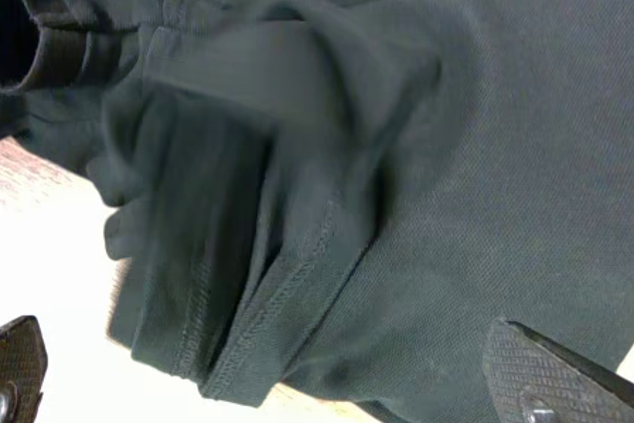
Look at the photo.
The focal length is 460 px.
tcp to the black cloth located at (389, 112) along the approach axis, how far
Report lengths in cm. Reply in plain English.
The fingertips would come level with the black cloth located at (389, 112) after a forward move of 8.0 cm.
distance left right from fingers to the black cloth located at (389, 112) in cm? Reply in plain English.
The off-center distance of the black cloth located at (389, 112) from the gripper centerline is 3.9 cm right.
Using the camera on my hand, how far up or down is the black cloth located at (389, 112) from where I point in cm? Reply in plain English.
The up/down move of the end effector in its own frame that lines it up with the black cloth located at (389, 112) is 2.5 cm up.
